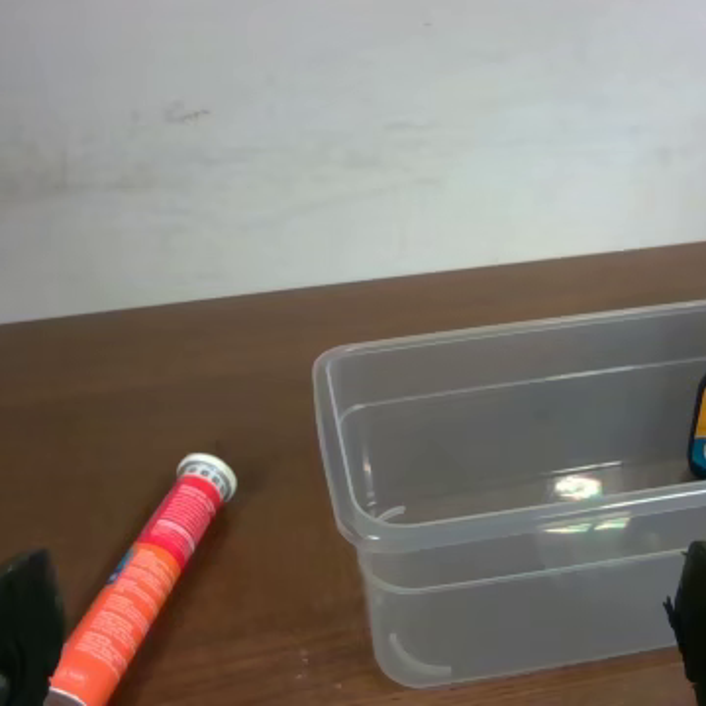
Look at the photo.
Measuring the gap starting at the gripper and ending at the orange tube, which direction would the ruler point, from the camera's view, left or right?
Left
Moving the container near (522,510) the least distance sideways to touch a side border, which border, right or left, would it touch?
Right
